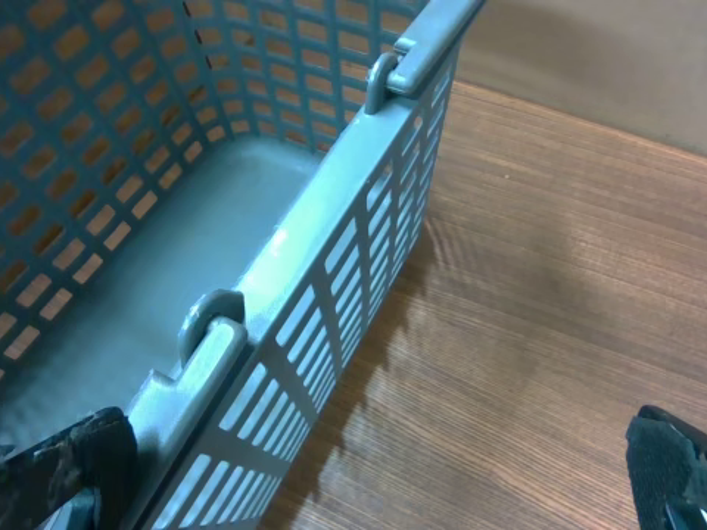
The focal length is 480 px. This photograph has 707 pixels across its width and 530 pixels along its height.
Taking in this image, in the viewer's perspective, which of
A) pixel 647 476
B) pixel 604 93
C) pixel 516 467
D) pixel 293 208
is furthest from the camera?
pixel 604 93

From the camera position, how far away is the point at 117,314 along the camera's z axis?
0.409m

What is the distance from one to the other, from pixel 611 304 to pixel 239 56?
1.255 feet

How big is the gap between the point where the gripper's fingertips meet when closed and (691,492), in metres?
0.053

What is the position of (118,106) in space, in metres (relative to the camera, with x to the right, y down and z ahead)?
(-0.185, -0.126, 0.390)

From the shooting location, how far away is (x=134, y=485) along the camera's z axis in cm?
9.5

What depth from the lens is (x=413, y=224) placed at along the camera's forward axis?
1.146 feet

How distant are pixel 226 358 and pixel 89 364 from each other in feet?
1.095

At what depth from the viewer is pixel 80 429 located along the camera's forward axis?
3.28 inches

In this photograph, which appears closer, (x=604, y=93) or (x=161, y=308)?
(x=161, y=308)

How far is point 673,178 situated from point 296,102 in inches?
14.71

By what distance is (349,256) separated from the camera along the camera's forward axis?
0.669 feet

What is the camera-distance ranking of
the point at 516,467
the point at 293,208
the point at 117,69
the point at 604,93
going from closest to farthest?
the point at 293,208
the point at 516,467
the point at 117,69
the point at 604,93

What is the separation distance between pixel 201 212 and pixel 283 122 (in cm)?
11.5

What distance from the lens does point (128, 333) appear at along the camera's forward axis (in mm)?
401

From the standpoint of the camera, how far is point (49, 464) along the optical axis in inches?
2.90

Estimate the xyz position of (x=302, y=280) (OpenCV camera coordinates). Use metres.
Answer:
(-0.013, 0.004, 0.129)

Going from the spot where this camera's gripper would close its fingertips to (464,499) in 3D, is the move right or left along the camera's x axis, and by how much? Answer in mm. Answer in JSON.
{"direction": "right", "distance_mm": 75}

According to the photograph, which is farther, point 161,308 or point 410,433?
point 161,308

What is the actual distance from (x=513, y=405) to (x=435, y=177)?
235mm

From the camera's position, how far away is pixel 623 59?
0.432 m

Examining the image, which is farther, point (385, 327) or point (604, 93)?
point (604, 93)

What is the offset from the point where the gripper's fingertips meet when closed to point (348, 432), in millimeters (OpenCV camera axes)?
(-9, 96, 277)

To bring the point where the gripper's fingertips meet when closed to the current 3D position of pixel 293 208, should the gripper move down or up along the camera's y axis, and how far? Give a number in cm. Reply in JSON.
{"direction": "up", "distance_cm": 5.0}

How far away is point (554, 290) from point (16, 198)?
0.418m

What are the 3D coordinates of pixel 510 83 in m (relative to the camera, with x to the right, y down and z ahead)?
(0.176, -0.203, 0.523)

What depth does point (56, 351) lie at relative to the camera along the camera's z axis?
392mm
